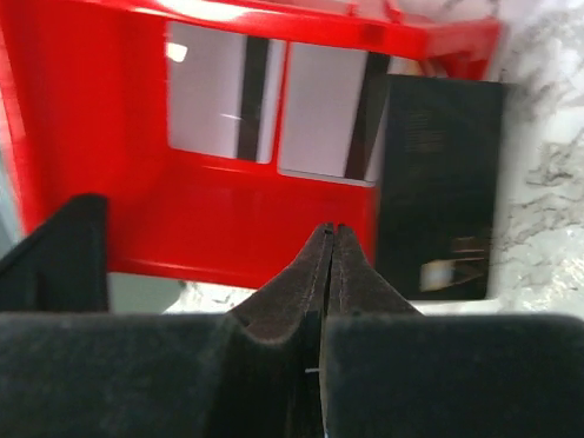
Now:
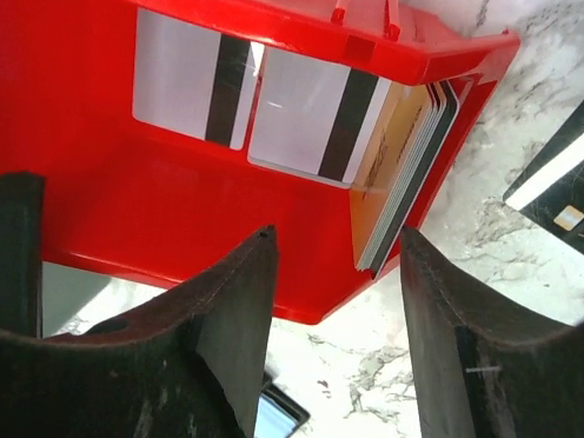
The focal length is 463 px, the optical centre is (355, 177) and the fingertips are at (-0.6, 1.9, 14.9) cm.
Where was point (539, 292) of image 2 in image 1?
[567, 296]
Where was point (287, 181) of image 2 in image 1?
[316, 187]
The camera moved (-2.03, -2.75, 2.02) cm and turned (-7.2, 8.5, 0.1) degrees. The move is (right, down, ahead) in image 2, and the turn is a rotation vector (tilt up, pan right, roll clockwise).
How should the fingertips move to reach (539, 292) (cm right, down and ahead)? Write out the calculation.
Match in image 1: (567, 296)
Lens distortion: small
With the camera's turn undone = (567, 296) rotated by (7.2, -8.5, -0.1) degrees = (485, 231)
Parallax in y = 231 − 292 = -61 px
Pixels from centre = 231 − 177 = 54 px
Depth = (focal length × move down − pixels from centre × move ahead) / parallax = (463 × (-2.75) − 54 × 2.02) / (-61) = (-1273.25 − 109.08) / (-61) = -1382.33 / (-61) = 22.7 cm
Right of the camera = (x − centre x) × depth / focal length = (539 − 355) × 22.7 / 463 = 9.0 cm
Down from the camera = (y − centre y) × depth / focal length = (292 − 177) × 22.7 / 463 = 5.6 cm
From the fingertips = (right, down, depth) − fingertips = (9.0, 5.6, 22.7) − (-0.6, 1.9, 14.9) = (9.6, 3.7, 7.8) cm
Between the fingers? no
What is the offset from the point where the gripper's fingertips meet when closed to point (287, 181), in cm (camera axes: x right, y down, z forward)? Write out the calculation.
Match in image 1: (316, 187)
Lens distortion: small
With the camera's turn undone = (316, 187) rotated by (7.2, -8.5, -0.1) degrees = (245, 128)
Parallax in y = 128 − 181 = -53 px
Pixels from centre = 128 − 177 = -49 px
Depth = (focal length × move down − pixels from centre × move ahead) / parallax = (463 × (-2.75) − (-49) × 2.02) / (-53) = (-1273.25 − (-98.98)) / (-53) = -1174.27 / (-53) = 22.2 cm
Right of the camera = (x − centre x) × depth / focal length = (287 − 355) × 22.2 / 463 = -3.3 cm
Down from the camera = (y − centre y) × depth / focal length = (181 − 177) × 22.2 / 463 = 0.2 cm
From the fingertips = (right, down, depth) − fingertips = (-3.3, 0.2, 22.2) − (-0.6, 1.9, 14.9) = (-2.7, -1.7, 7.3) cm
Between the fingers? no
